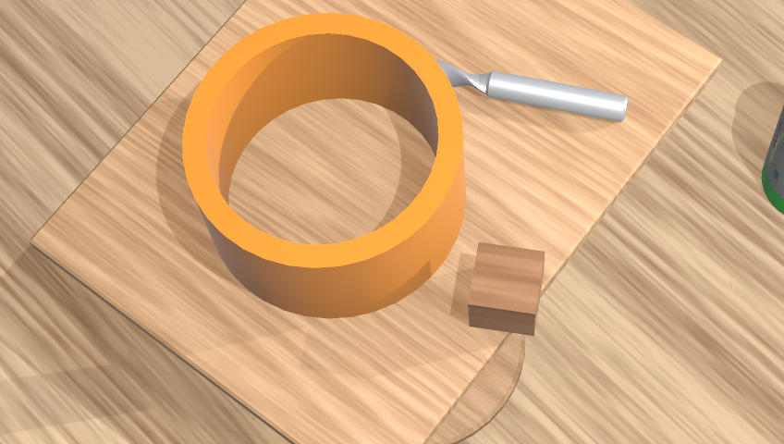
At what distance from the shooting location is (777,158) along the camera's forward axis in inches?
30.62

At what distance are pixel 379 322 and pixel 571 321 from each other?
0.792 ft

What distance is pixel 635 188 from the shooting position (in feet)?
2.69

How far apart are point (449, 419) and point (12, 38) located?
0.31 metres

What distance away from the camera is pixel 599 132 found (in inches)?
23.44

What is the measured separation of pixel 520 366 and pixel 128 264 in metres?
0.25

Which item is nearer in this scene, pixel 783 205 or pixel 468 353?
pixel 468 353

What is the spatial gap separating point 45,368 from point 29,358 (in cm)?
1.0

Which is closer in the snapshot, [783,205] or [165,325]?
[165,325]

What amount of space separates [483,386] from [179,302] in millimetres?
235

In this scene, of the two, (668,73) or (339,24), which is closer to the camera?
(339,24)

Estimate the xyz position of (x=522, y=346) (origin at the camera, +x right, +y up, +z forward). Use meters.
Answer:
(0.061, -0.058, 0.786)

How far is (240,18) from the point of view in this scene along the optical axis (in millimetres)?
622

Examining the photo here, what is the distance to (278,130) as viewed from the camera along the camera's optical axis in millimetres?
603

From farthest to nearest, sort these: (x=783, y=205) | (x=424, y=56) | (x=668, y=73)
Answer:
1. (x=783, y=205)
2. (x=668, y=73)
3. (x=424, y=56)

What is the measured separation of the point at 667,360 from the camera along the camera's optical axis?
2.582 feet

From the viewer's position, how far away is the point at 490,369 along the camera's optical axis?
30.80 inches

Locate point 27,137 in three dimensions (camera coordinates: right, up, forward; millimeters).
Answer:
(-185, 43, 853)

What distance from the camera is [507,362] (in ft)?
2.57

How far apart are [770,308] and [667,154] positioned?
0.09 meters

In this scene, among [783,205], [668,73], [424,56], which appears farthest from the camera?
[783,205]

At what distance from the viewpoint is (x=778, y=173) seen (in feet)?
2.58

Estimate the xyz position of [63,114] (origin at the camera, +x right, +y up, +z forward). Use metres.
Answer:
(-0.167, 0.055, 0.857)
